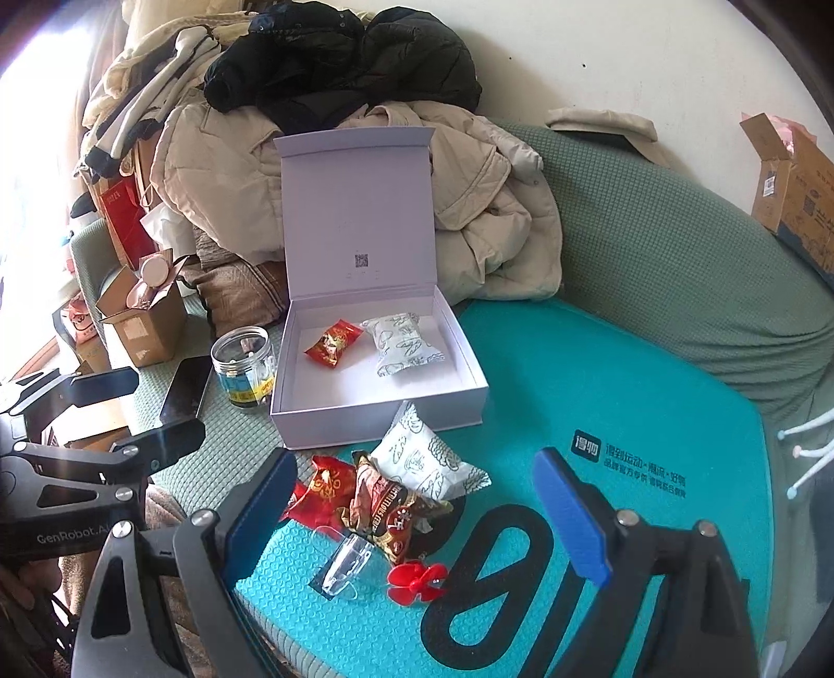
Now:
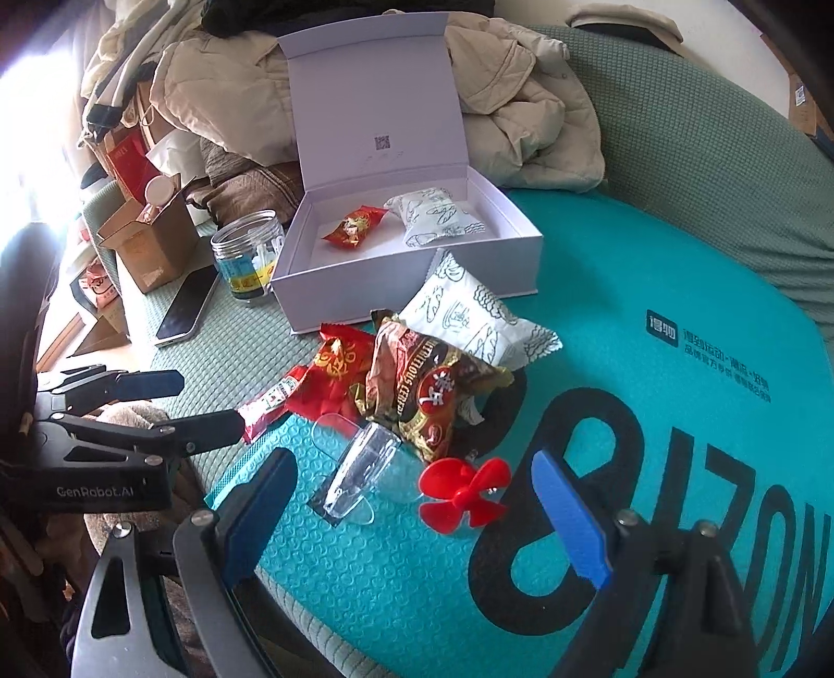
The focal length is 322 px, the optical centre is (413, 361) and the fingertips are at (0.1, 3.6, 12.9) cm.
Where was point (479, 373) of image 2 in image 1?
[428, 508]
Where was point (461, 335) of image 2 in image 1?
[417, 476]
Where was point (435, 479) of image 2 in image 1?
[397, 575]
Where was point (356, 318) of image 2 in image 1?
[337, 442]
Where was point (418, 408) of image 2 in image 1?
[386, 530]
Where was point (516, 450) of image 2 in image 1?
[454, 551]
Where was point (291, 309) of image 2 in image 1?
[286, 435]
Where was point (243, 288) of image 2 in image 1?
[240, 399]
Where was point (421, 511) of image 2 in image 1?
[388, 592]
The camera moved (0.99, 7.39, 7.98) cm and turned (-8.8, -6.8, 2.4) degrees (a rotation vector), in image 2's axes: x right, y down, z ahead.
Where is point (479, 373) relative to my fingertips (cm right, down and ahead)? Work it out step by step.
Match in image 1: (428, 508)
Lens distortion: too large to triangulate
Estimated depth ≈ 17.7 cm
Right of the camera = (x - centre x) × depth / focal length = (479 - 413) × 17.7 / 322 = 3.6 cm
Down from the camera = (y - centre y) × depth / focal length = (373 - 361) × 17.7 / 322 = 0.7 cm
Offset = (right, down, depth) - fingertips = (3.6, 0.7, 17.7) - (0.1, 3.6, 12.9) = (3.5, -2.9, 4.8) cm
Between the fingers? no
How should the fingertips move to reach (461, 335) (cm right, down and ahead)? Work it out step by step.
Match in image 1: (417, 476)
Lens distortion: too large to triangulate
Estimated depth ≈ 20.0 cm
Right of the camera = (x - centre x) × depth / focal length = (461 - 413) × 20.0 / 322 = 3.0 cm
Down from the camera = (y - centre y) × depth / focal length = (335 - 361) × 20.0 / 322 = -1.6 cm
Offset = (right, down, depth) - fingertips = (3.0, -1.6, 20.0) - (0.1, 3.6, 12.9) = (2.9, -5.2, 7.1) cm
Between the fingers? no
